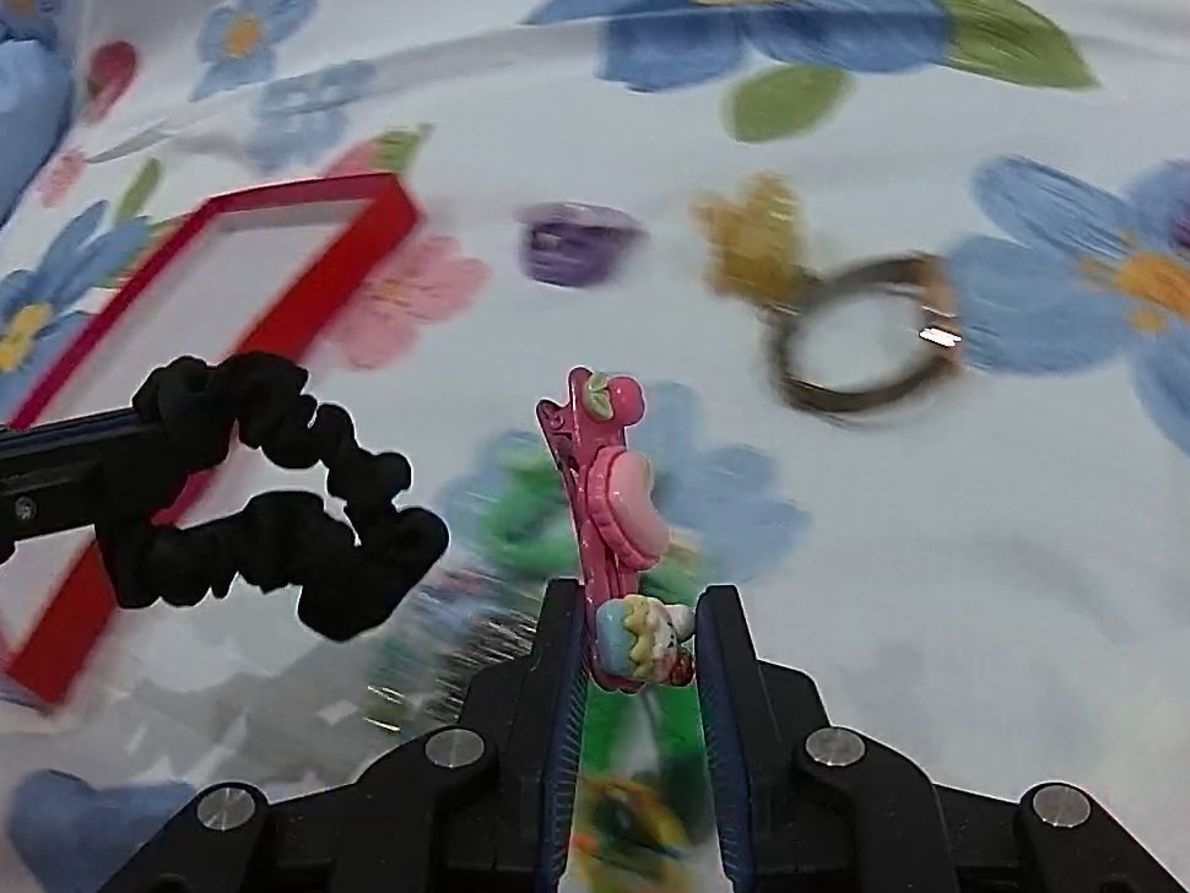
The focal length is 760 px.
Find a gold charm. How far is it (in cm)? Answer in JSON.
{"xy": [757, 228], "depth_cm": 24.4}
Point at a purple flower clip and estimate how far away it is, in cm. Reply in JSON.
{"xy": [573, 244], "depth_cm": 29.3}
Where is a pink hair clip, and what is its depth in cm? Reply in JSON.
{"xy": [634, 643], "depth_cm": 11.4}
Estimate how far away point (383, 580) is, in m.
0.149
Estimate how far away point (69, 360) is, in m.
0.373
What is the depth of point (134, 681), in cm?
21.4
